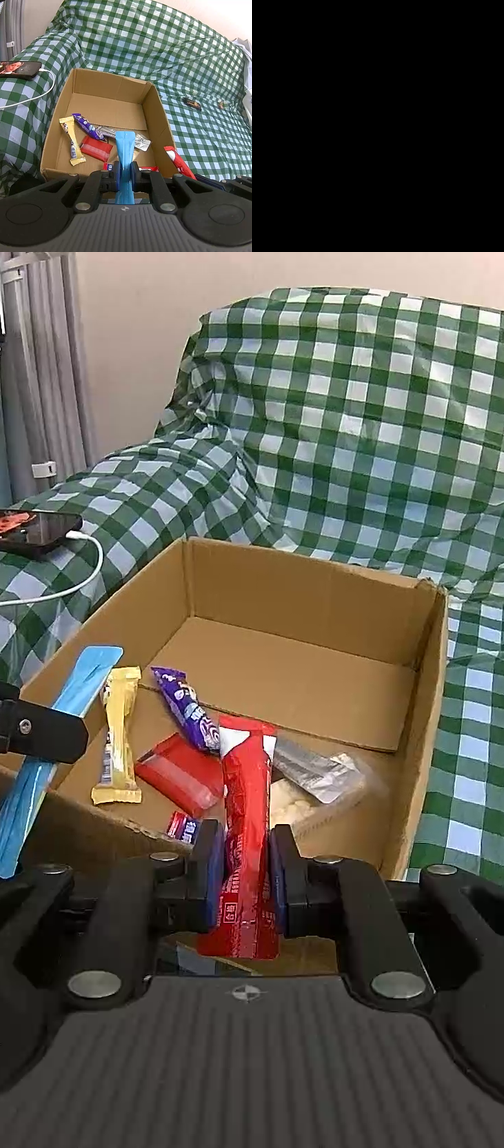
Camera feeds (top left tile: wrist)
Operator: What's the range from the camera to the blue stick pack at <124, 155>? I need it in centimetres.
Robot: About 16.1 centimetres.
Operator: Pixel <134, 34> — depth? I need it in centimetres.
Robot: About 63.9 centimetres.
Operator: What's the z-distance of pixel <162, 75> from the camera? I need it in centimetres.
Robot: About 75.8 centimetres.
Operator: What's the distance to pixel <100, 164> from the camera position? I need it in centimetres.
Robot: About 35.2 centimetres.
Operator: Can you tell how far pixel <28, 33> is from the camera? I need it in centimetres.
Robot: About 68.9 centimetres.
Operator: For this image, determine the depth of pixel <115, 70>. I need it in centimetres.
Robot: About 71.9 centimetres.
